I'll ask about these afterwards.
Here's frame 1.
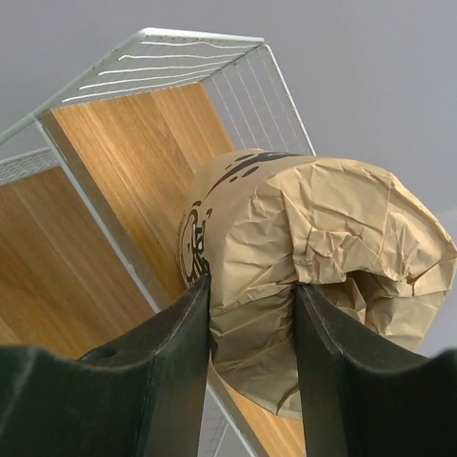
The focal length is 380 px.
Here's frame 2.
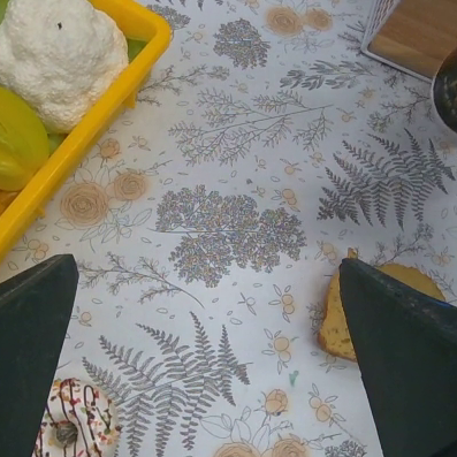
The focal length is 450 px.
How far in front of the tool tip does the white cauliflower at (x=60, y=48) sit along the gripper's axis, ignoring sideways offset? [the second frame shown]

21.5 centimetres

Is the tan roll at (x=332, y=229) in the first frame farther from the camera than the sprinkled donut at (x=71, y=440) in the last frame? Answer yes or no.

No

